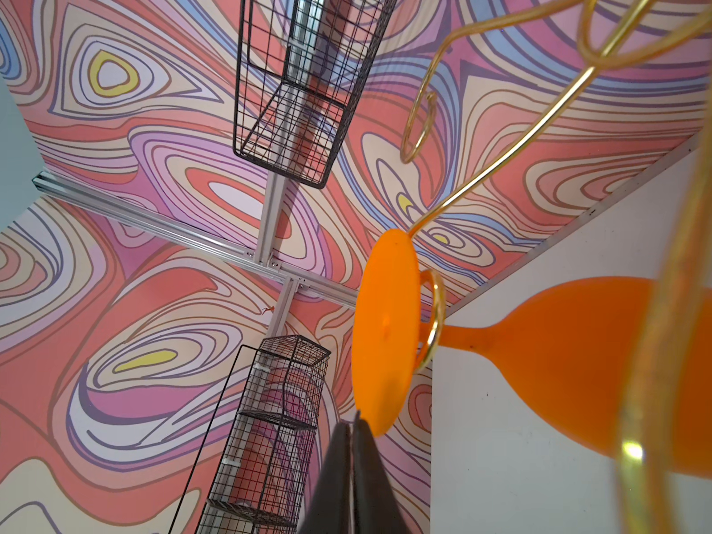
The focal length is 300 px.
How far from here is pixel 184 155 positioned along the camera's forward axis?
54.9 centimetres

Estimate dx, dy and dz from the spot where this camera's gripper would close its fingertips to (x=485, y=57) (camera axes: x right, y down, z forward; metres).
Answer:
(0.157, -0.286, 0.267)

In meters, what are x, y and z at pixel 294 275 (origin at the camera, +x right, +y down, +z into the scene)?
(-0.153, 0.020, 0.729)

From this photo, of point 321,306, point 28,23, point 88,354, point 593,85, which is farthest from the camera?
point 321,306

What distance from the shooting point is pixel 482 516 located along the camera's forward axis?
451mm

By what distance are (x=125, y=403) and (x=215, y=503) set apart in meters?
0.227

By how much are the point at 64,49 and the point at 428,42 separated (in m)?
0.539

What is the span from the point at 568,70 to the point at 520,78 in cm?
4.9

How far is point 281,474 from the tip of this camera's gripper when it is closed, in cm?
57.2

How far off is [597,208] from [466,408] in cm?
38.0

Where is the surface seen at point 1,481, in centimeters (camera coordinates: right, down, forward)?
(-51.9, 29.3, 42.2)

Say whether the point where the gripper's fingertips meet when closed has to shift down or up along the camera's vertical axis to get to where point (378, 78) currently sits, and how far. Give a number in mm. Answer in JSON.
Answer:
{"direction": "up", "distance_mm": 286}

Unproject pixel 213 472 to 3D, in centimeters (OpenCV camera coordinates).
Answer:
(-24.9, 33.4, 51.4)

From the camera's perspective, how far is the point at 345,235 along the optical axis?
633 mm

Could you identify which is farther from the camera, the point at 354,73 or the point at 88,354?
the point at 88,354

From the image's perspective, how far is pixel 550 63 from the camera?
0.353 m

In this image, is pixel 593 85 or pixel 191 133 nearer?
pixel 593 85

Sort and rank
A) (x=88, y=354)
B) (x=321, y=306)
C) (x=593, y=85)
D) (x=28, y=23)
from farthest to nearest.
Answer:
(x=321, y=306) > (x=88, y=354) > (x=28, y=23) > (x=593, y=85)

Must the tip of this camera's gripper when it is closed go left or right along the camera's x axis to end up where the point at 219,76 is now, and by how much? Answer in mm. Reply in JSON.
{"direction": "left", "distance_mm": 201}

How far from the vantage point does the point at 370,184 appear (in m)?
0.527

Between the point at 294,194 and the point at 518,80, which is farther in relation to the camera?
the point at 294,194

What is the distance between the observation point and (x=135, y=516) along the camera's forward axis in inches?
17.92

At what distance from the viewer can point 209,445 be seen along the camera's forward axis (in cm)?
53.1

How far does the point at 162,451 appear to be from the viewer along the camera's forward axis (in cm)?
50.4

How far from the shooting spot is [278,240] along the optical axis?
0.678 meters

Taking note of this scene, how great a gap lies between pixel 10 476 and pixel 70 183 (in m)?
0.516

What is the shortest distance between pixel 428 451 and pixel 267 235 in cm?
57.0
